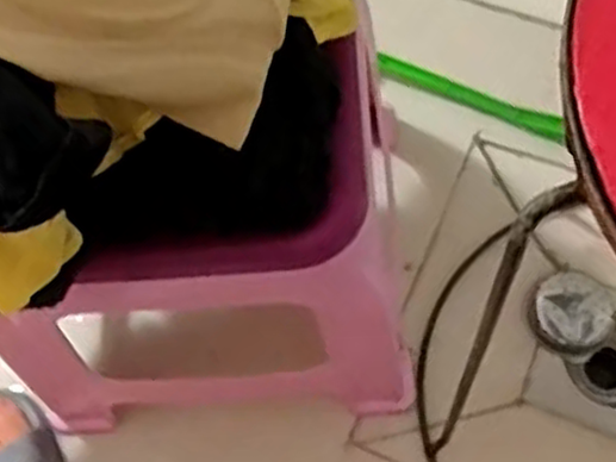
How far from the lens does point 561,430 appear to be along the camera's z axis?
680 mm

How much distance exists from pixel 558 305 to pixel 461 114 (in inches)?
8.14

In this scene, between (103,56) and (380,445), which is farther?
(380,445)

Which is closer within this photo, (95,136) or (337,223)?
(95,136)

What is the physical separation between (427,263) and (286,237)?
300 mm

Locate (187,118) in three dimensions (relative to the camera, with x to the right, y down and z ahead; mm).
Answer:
(-56, -52, 395)

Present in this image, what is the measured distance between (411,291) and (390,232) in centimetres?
6.7

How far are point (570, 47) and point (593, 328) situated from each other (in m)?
0.46

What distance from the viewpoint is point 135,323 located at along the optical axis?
0.70 m

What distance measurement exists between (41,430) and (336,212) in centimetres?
35.1

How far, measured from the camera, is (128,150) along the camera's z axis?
0.42 meters

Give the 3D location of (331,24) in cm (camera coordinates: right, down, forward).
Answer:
(1.3, -11.3, 46.3)

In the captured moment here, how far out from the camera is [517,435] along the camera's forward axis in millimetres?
677

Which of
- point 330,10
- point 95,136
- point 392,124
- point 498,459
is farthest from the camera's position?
point 392,124

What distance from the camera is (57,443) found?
685 mm

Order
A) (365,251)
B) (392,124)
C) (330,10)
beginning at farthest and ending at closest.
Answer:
(392,124)
(365,251)
(330,10)

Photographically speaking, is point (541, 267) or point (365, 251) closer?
point (365, 251)

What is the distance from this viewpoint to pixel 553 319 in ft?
2.30

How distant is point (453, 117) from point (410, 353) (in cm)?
23.7

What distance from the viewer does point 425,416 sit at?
67.9 centimetres

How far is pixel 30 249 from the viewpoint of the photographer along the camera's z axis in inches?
15.45

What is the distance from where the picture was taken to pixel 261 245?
1.523 feet

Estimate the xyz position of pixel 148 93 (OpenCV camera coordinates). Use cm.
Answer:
(-7.0, -6.0, 37.5)
